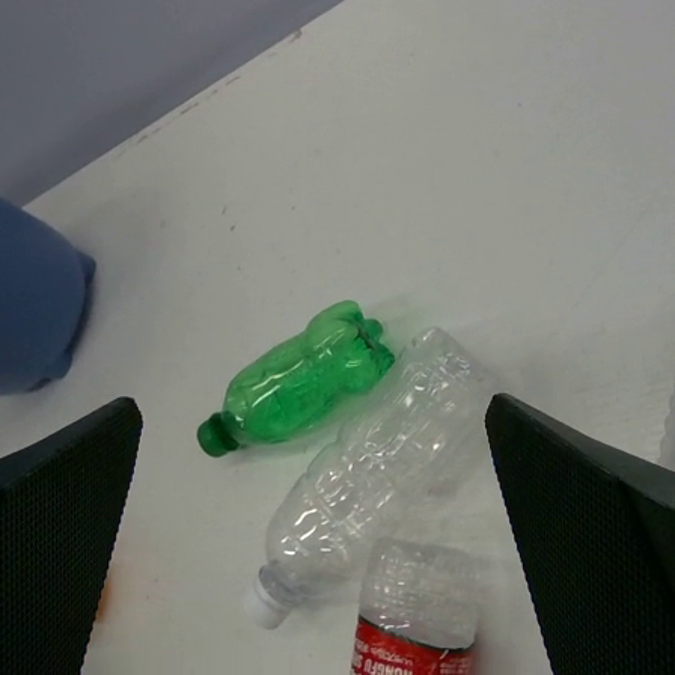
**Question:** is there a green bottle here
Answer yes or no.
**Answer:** yes

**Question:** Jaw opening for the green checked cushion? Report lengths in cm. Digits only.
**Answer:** no green checked cushion in view

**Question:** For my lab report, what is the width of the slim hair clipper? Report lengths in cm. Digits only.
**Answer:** not visible

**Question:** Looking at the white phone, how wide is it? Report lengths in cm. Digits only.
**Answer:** white phone not found

